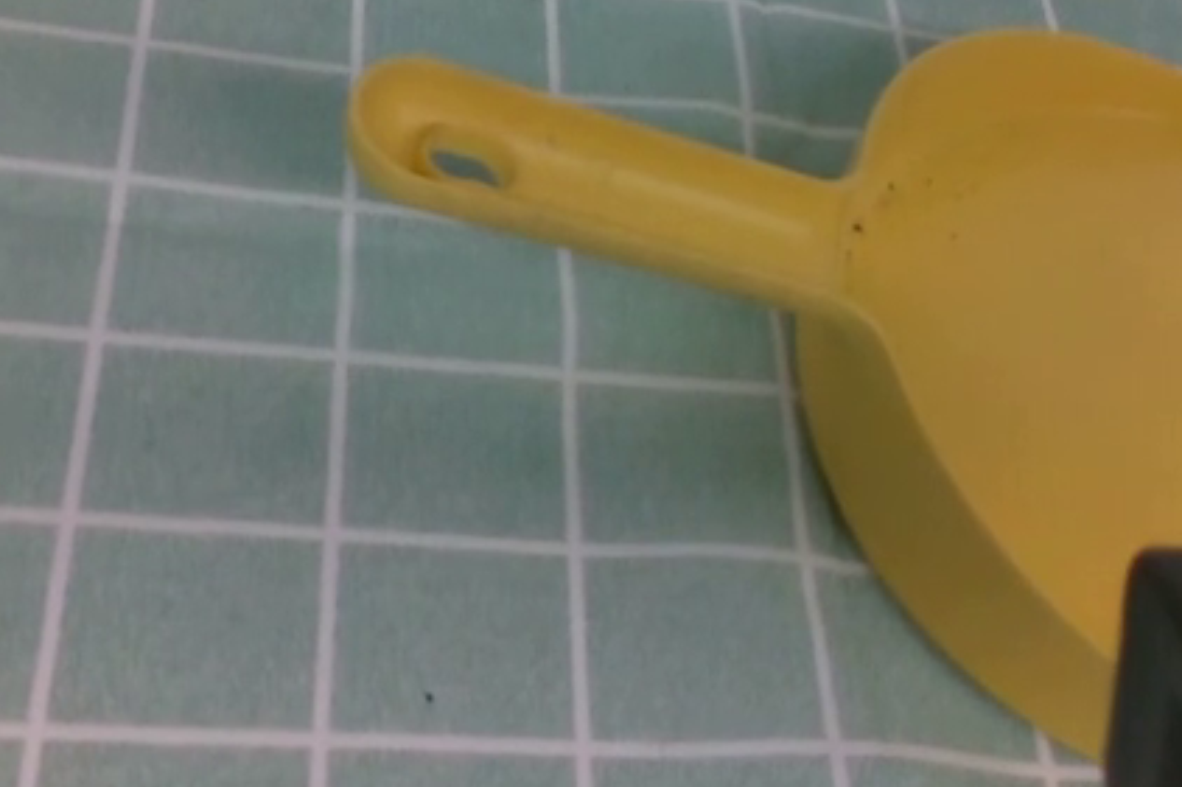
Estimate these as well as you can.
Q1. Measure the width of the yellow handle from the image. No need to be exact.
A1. Looks like 0.03 m.

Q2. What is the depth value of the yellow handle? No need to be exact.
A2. The camera is 0.33 m from the yellow handle.

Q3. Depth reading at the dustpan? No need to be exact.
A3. Its depth is about 0.42 m.

